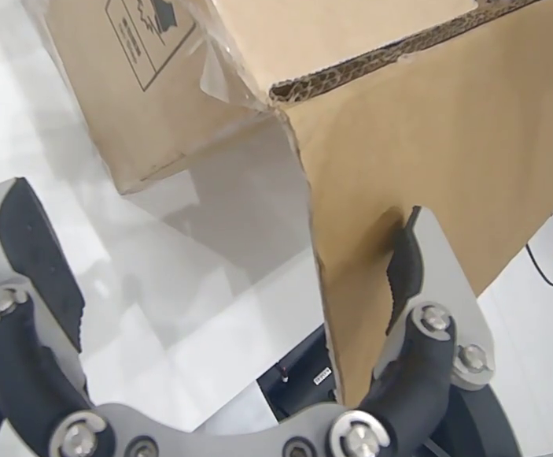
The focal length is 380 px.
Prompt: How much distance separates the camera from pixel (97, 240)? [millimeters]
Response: 213 millimeters

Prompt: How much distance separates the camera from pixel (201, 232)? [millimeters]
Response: 253 millimeters

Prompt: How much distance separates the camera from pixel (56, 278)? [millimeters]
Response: 100 millimeters

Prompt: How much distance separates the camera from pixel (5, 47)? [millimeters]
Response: 184 millimeters

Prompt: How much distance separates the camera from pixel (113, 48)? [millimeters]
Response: 132 millimeters

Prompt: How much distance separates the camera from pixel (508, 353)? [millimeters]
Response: 1749 millimeters

